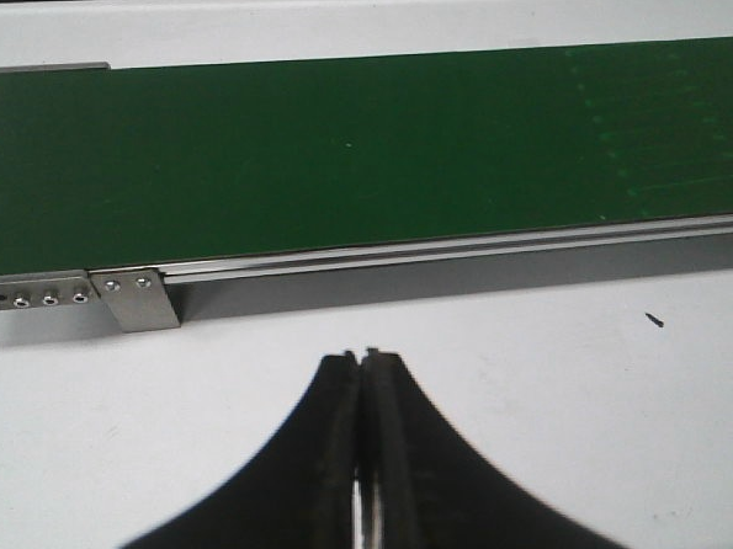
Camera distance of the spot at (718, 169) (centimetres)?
36.7cm
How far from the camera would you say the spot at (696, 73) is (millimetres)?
409mm
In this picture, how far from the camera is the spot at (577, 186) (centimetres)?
35.5cm
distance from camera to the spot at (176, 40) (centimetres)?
50.0cm
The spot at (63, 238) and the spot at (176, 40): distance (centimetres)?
25.3cm
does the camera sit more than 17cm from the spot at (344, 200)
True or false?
true
